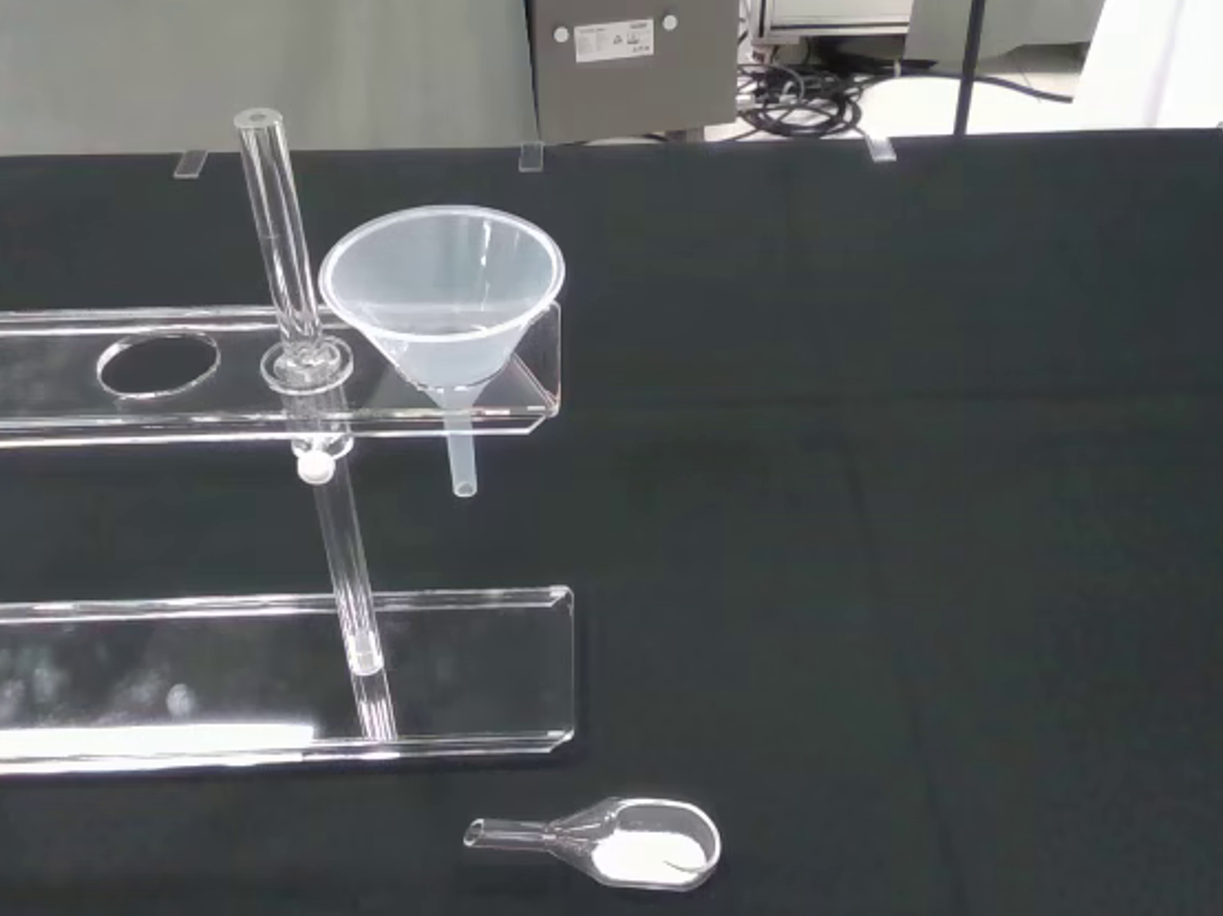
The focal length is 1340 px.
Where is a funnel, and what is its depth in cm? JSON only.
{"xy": [442, 294], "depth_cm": 52.5}
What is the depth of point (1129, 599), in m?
0.687
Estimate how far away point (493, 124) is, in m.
1.888
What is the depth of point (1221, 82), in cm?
139.6
